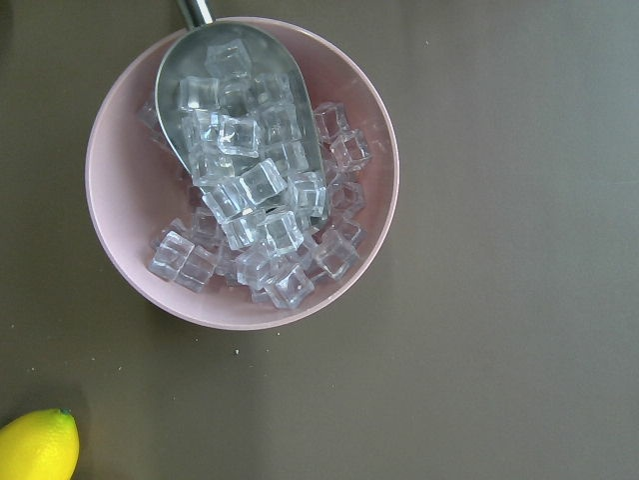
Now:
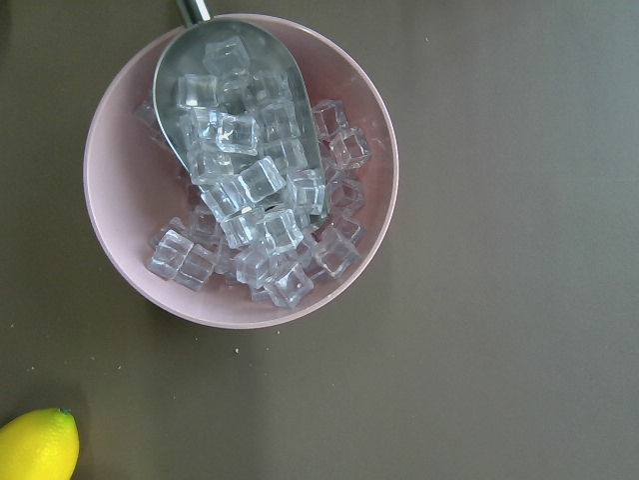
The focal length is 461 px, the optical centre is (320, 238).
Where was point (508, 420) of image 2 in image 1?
[508, 422]
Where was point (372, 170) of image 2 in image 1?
[373, 172]
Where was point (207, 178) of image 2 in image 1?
[208, 180]
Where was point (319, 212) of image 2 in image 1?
[319, 214]
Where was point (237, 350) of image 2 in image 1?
[237, 351]
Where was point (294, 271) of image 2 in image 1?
[294, 273]
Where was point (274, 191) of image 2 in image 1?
[275, 193]
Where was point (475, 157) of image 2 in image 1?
[475, 160]
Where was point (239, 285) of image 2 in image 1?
[239, 286]
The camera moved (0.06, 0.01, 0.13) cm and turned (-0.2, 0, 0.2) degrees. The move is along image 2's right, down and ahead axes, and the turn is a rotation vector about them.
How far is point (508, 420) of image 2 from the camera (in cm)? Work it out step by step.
In image 1: (508, 422)
Lens distortion: small
Without the rotation = (508, 422) rotated by (0.2, 0, -0.2) degrees = (508, 419)
Disparity in y = 419 − 420 = -1 px, too small to triangulate
Estimated depth ≈ 38.1 cm
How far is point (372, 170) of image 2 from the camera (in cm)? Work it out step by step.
In image 1: (373, 172)
Lens distortion: small
Without the rotation = (373, 172) rotated by (0.2, 0, -0.2) degrees = (373, 170)
Disparity in x = 373 − 372 = 1 px, too small to triangulate
Estimated depth ≈ 33.2 cm
